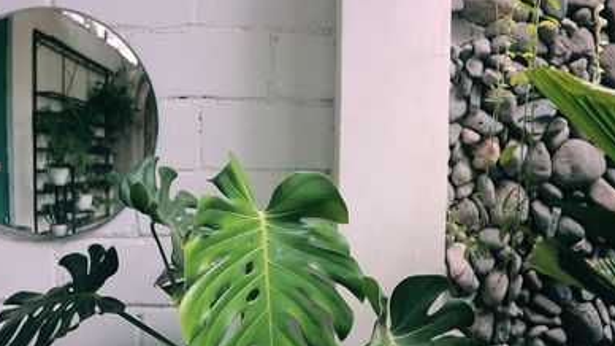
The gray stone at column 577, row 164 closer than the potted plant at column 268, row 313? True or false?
False.
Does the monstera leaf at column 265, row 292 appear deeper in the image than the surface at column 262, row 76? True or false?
False.
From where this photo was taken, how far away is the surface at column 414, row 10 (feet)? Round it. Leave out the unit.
5
